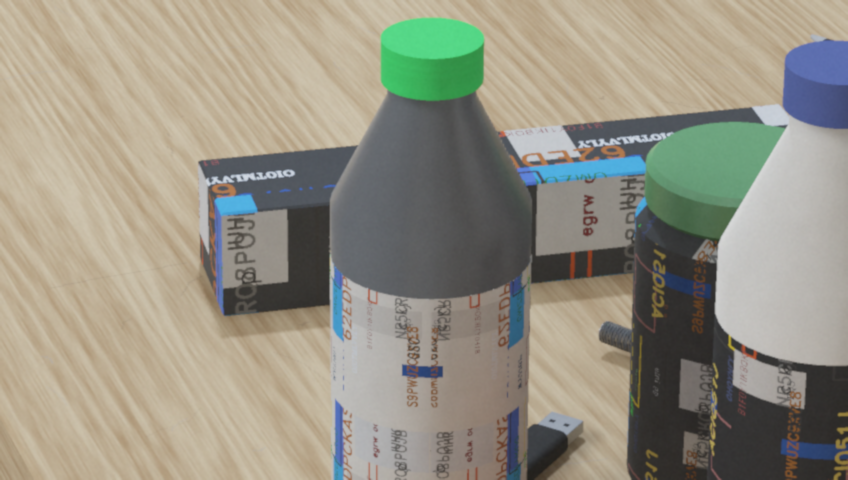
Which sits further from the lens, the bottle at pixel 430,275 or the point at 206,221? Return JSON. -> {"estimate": "point at 206,221"}
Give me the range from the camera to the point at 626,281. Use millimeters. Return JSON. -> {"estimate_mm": 1295}
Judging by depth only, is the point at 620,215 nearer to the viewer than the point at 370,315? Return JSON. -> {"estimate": false}
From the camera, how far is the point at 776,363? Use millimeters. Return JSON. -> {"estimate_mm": 1007}
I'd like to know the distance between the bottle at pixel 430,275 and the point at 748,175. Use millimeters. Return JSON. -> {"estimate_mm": 113}
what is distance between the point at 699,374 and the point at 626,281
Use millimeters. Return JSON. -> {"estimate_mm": 179}
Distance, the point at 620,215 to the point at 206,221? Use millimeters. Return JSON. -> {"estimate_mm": 145}
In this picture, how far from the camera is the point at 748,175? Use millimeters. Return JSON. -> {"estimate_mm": 1108}
